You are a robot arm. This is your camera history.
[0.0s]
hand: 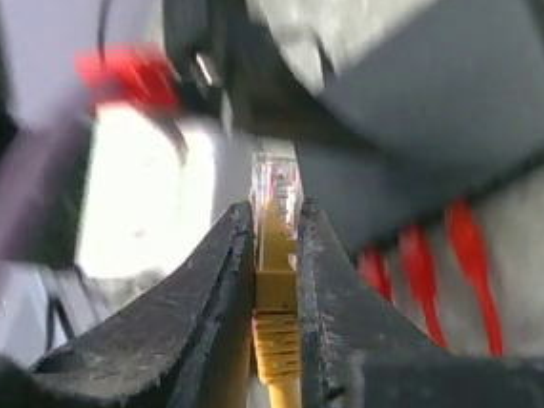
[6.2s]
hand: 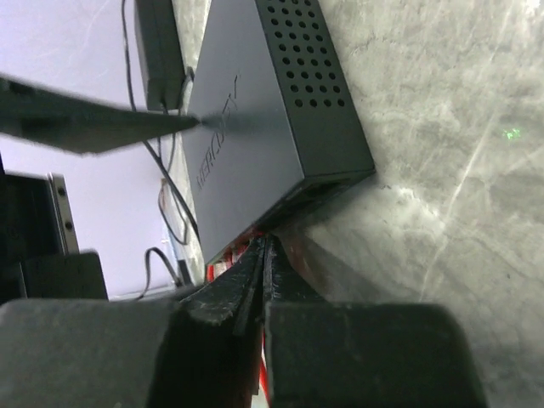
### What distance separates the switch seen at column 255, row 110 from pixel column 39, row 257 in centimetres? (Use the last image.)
13.0

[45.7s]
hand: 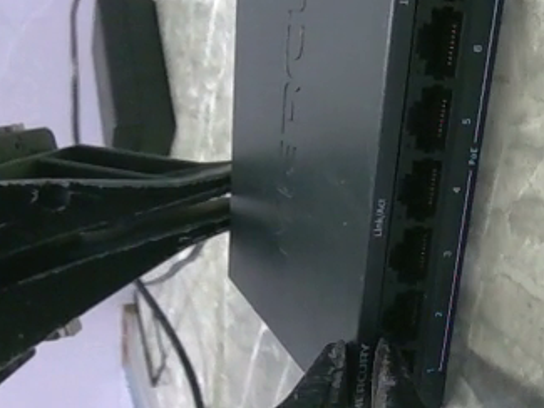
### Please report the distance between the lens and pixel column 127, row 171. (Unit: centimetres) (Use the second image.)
58.8

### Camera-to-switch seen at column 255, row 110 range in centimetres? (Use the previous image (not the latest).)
11.3

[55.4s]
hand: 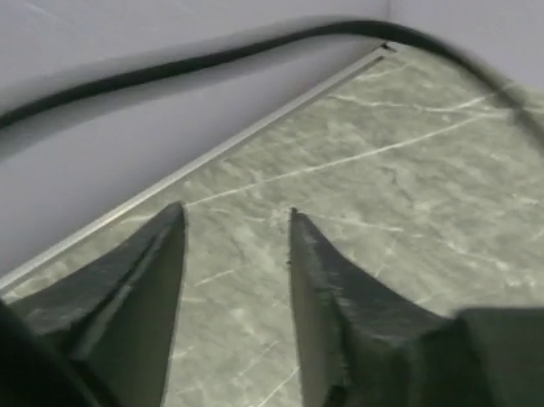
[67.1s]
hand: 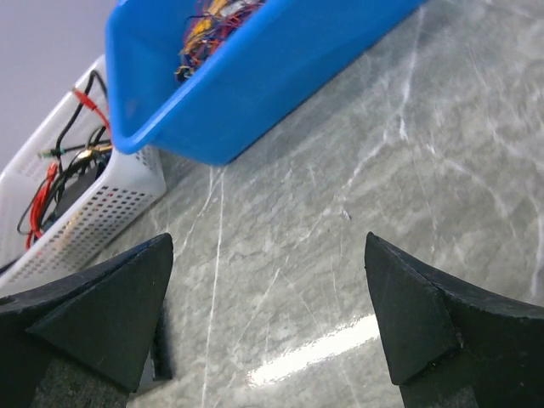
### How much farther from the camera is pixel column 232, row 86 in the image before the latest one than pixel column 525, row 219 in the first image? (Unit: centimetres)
15.8

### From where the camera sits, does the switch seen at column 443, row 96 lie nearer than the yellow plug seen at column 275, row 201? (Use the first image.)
No.

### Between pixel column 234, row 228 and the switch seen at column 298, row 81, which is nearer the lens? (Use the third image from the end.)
switch seen at column 298, row 81

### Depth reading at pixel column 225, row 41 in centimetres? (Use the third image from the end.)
31.7

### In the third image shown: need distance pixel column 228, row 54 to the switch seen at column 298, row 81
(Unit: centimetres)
15.3

